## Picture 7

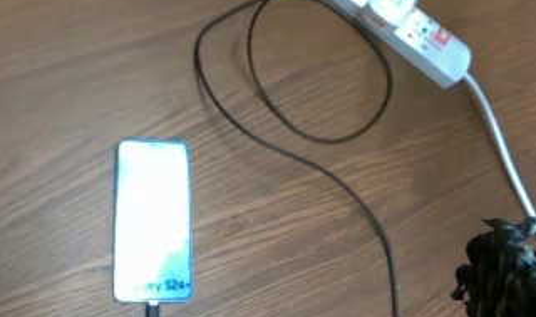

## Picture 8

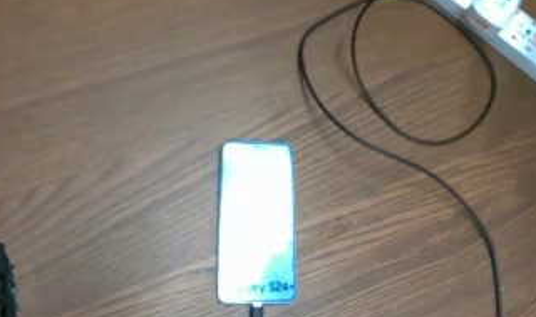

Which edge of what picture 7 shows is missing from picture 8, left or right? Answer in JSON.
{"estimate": "right"}
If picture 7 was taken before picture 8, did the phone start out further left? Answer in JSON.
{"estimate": "yes"}
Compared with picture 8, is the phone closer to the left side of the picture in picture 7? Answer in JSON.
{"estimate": "yes"}
